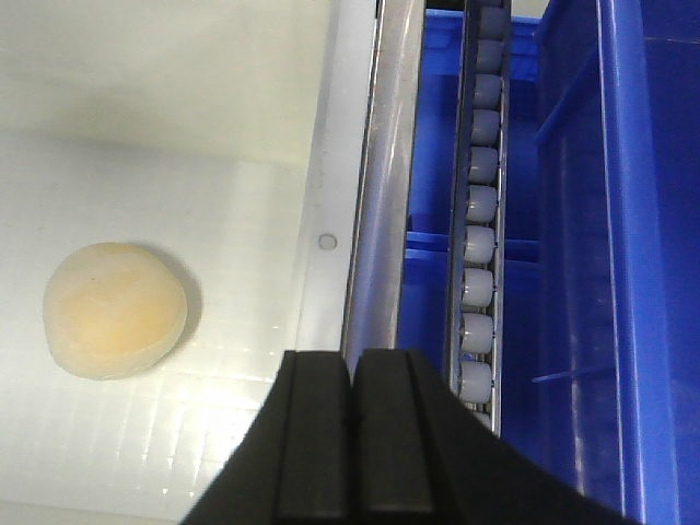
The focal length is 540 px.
Input: Estimate the distance from the camera to the yellow ball at (113, 310). In centimeters, please. Tell me briefly.
Output: The yellow ball at (113, 310) sits 33.0 centimetres from the camera.
Input: Estimate the distance from the camera to pixel (569, 359). In centimeters, please. Tell me briefly.
Output: Pixel (569, 359) sits 33.6 centimetres from the camera.
Input: Estimate the distance from the camera to pixel (628, 302). In centimeters, please. Tell me briefly.
Output: Pixel (628, 302) sits 24.4 centimetres from the camera.
Input: Estimate the distance from the camera to pixel (676, 296). In centimeters, please. Tell me briefly.
Output: Pixel (676, 296) sits 36.3 centimetres from the camera.
